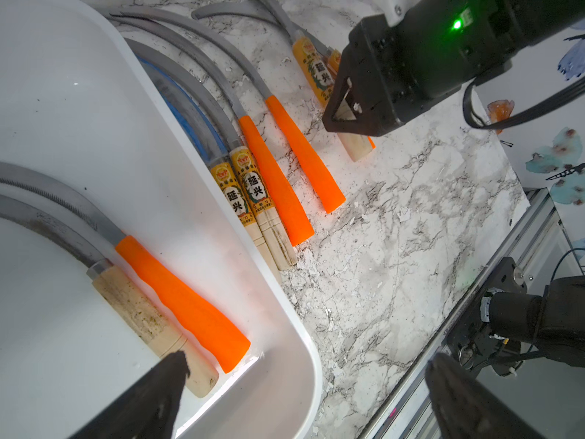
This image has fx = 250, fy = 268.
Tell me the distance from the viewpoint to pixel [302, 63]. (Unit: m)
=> 0.267 meters
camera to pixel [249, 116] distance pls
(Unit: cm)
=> 28.0 centimeters
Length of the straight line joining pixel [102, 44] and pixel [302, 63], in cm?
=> 17.4 centimeters
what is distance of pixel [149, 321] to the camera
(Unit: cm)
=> 20.8 centimeters
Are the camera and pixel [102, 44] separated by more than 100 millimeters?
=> yep
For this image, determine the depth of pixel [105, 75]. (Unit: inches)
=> 9.5 inches
